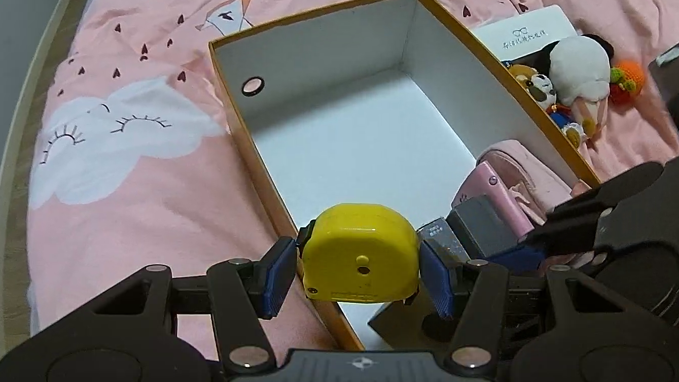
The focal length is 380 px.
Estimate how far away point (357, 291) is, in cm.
14.6
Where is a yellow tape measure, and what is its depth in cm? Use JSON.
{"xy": [360, 251], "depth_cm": 13.8}
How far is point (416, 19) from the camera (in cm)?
37.8
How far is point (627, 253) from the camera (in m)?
0.121
